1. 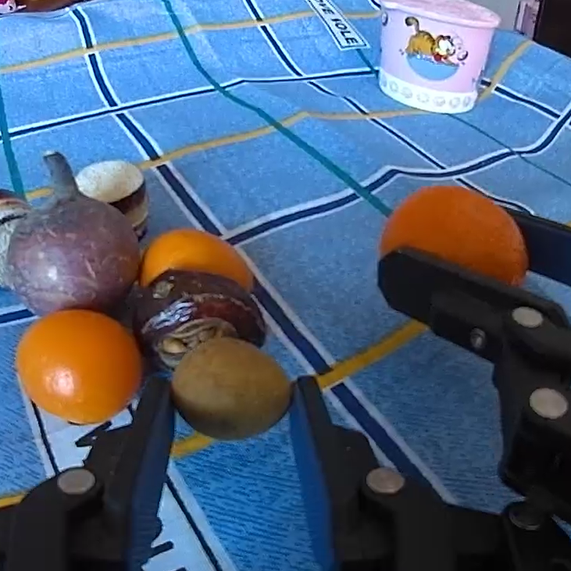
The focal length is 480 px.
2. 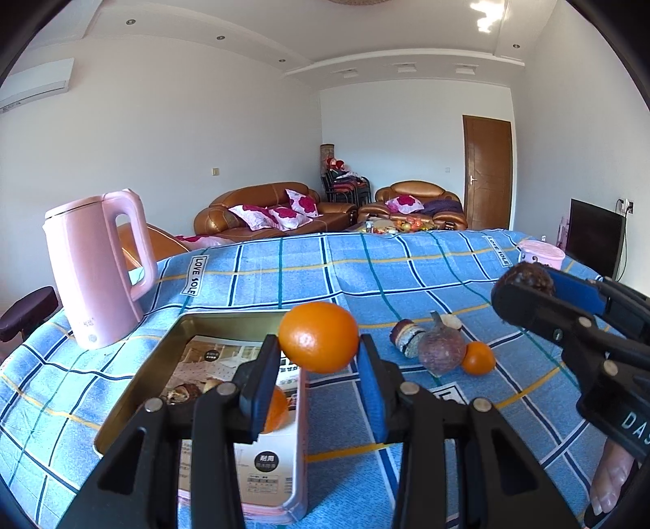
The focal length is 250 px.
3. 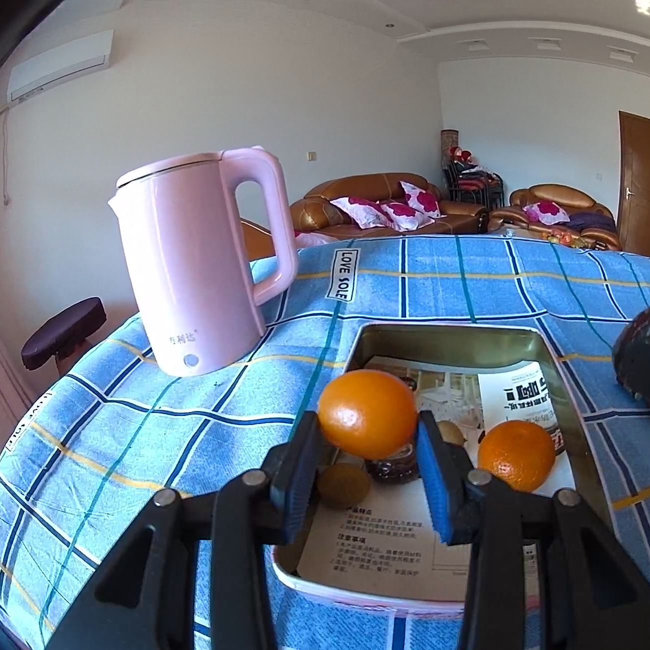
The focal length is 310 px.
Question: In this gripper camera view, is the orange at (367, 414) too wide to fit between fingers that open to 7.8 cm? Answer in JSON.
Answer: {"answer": false}

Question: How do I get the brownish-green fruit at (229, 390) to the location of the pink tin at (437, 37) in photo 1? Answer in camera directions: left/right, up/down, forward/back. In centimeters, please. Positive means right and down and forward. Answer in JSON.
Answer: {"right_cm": 15.0, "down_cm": -19.7, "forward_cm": 18.4}

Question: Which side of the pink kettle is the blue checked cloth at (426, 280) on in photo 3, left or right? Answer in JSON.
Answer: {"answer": "right"}

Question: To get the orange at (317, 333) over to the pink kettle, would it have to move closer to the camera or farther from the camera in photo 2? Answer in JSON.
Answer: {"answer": "farther"}

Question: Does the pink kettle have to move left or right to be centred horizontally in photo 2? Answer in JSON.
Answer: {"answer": "right"}

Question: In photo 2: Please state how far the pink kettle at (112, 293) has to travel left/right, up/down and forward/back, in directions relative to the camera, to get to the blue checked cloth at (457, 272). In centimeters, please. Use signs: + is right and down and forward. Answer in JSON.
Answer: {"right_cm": 55.8, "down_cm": -3.1, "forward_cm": 13.8}

